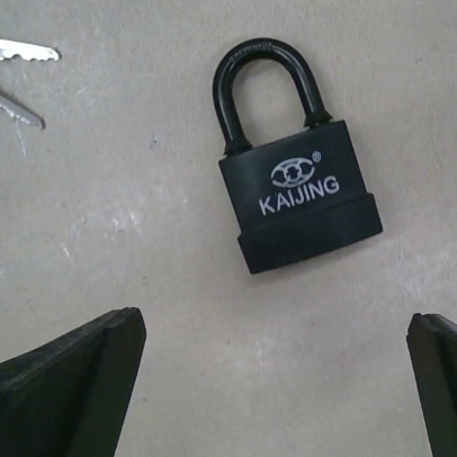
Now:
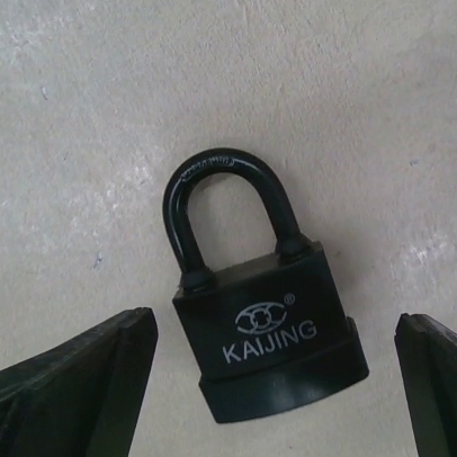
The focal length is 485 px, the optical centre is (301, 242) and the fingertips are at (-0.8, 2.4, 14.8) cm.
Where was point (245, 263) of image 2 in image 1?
[278, 142]
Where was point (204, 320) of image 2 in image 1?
[244, 176]
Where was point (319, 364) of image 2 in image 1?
[341, 211]
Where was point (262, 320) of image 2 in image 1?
[294, 174]
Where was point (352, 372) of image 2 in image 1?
[370, 224]
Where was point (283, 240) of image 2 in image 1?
[310, 114]
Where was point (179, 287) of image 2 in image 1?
[223, 155]
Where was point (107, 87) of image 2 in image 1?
out of view
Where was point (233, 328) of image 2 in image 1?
[269, 181]
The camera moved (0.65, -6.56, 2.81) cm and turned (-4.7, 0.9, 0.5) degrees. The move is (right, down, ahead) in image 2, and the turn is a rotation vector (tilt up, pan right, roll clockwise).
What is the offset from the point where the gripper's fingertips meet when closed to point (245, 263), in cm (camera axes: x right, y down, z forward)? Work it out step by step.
Same point in image 1: (278, 142)
Lens distortion: small
With the camera's turn undone = (278, 142) rotated by (4.7, -0.9, -0.5) degrees = (269, 100)
Shift in y = 100 - 263 = -163 px
Pixels from centre = 100 - 242 = -142 px
Depth = (focal length * move down - pixels from centre * move ahead) / shift = (485 * (-6.56) - (-142) * 2.81) / (-163) = (-3181.6 - (-399.02)) / (-163) = -2782.58 / (-163) = 17.1 cm
Right of the camera = (x - centre x) * depth / focal length = (245 - 301) * 17.1 / 485 = -2.0 cm
Down from the camera = (y - centre y) * depth / focal length = (263 - 242) * 17.1 / 485 = 0.7 cm
From the fingertips = (right, down, depth) - fingertips = (-2.0, 0.7, 17.1) - (-0.8, 2.4, 14.8) = (-1.2, -1.7, 2.3) cm
Between the fingers? no
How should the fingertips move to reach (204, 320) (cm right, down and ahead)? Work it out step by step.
Same point in image 1: (244, 176)
Lens distortion: small
With the camera's turn undone = (244, 176) rotated by (4.7, -0.9, -0.5) degrees = (235, 135)
Shift in y = 135 - 320 = -185 px
Pixels from centre = 135 - 242 = -107 px
Depth = (focal length * move down - pixels from centre * move ahead) / shift = (485 * (-6.56) - (-107) * 2.81) / (-185) = (-3181.6 - (-300.67)) / (-185) = -2880.93 / (-185) = 15.6 cm
Right of the camera = (x - centre x) * depth / focal length = (204 - 301) * 15.6 / 485 = -3.1 cm
Down from the camera = (y - centre y) * depth / focal length = (320 - 242) * 15.6 / 485 = 2.5 cm
From the fingertips = (right, down, depth) - fingertips = (-3.1, 2.5, 15.6) - (-0.8, 2.4, 14.8) = (-2.3, 0.1, 0.8) cm
Between the fingers? maybe
